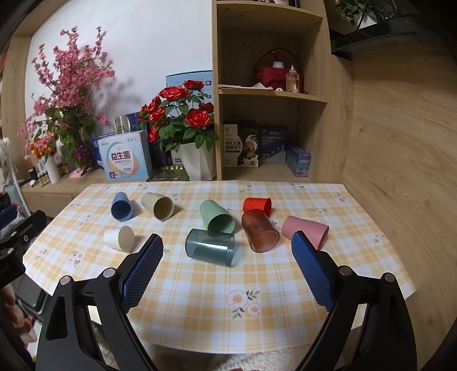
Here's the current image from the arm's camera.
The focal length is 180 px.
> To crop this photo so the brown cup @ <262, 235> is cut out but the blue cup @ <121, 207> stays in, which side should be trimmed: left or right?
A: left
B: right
B
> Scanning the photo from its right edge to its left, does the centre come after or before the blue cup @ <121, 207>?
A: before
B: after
A
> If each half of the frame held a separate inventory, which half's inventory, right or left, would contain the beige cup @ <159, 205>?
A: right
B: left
B
